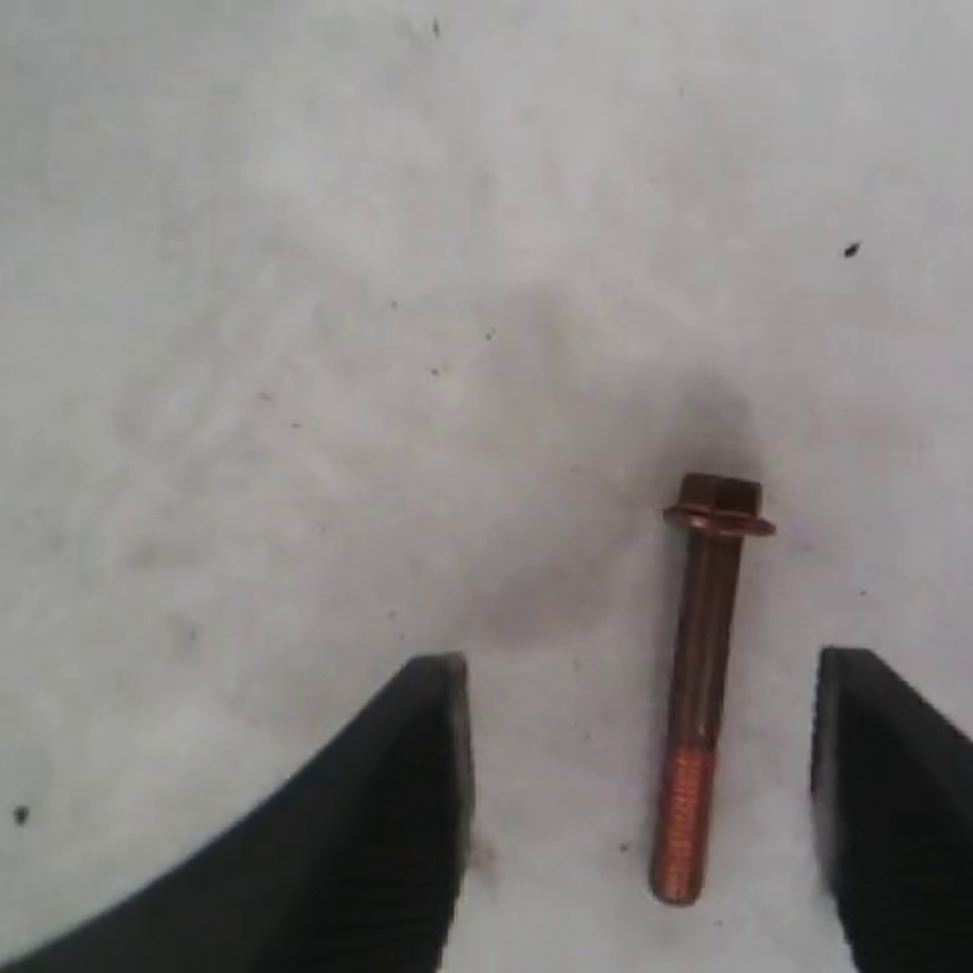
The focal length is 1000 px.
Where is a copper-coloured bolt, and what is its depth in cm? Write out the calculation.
Pixel: (702, 692)
Edge pixels: (705, 878), (721, 477)
Size in the image = √((721 − 705)² + (878 − 477)²) = 401 px
Real size ≈ 7.2 cm
Depth = focal length × real size ÷ size in the image = 1000 × 7.2 ÷ 401 = 18.0 cm
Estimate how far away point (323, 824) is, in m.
0.08
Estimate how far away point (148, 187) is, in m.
0.17
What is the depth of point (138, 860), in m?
0.16
